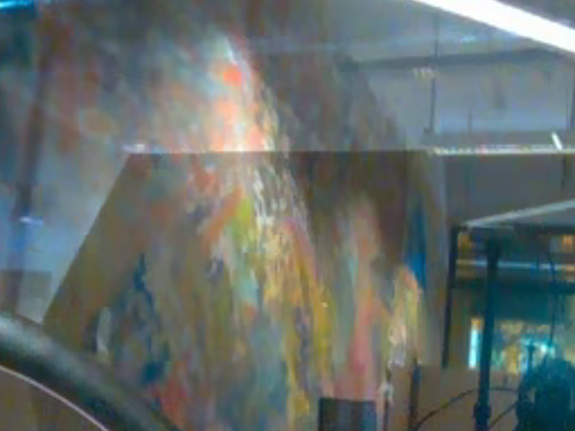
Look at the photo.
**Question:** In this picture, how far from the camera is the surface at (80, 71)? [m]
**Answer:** The range from the camera to the surface at (80, 71) is 1.38 m.

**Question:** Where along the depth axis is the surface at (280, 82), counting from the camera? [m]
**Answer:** Measured from the camera, the surface at (280, 82) is 1.52 m away.

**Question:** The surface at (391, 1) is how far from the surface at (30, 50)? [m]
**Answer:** The estimated distance from the surface at (391, 1) to the surface at (30, 50) is 0.70 m.

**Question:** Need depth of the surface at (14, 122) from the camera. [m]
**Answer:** By my estimate, the surface at (14, 122) is 1.23 m from the camera.

